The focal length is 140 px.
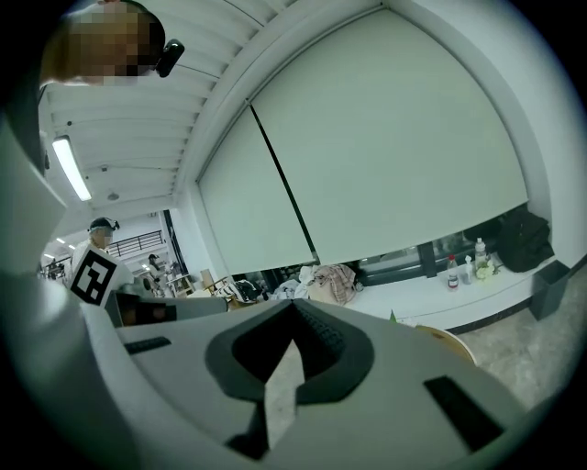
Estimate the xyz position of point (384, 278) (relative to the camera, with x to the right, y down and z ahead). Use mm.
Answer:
(736, 376, 973)

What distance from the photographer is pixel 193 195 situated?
2.27 m

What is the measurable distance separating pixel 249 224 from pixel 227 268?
4.124 feet

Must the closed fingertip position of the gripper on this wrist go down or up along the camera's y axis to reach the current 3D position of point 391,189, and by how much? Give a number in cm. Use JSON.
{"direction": "up", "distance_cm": 32.0}

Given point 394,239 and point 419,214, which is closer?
point 419,214

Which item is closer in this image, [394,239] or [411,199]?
[411,199]

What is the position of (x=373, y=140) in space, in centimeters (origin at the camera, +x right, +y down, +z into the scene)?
(51.4, -58.5, 72.2)

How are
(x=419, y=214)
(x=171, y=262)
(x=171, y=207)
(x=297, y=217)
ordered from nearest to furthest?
(x=419, y=214) < (x=297, y=217) < (x=171, y=207) < (x=171, y=262)

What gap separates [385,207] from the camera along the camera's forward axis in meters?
0.79

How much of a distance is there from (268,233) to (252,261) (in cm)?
54.9

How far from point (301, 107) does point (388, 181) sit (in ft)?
2.95

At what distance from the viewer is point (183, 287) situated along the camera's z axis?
9.663ft

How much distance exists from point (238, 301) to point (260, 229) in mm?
819

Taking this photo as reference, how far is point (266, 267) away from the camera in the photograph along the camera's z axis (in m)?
1.63

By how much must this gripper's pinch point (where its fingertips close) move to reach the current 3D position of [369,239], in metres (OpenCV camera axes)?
(0.536, -0.004, 0.794)

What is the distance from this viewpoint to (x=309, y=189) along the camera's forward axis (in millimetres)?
1078

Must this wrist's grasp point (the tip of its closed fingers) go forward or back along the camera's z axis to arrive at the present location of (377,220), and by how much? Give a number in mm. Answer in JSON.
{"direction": "forward", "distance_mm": 735}

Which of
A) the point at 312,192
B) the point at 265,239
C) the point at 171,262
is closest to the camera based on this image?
the point at 312,192

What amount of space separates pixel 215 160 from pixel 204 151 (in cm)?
24.9

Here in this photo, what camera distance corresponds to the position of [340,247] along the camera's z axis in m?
1.04

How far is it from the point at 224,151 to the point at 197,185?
1.21 meters

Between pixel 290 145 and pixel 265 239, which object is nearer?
pixel 290 145

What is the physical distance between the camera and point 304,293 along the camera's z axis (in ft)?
3.66

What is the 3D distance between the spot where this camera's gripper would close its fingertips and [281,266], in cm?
140.5

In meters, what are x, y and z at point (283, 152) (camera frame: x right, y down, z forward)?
(-0.086, -0.698, 1.123)

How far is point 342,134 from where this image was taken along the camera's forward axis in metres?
0.82

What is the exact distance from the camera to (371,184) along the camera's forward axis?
0.81 m
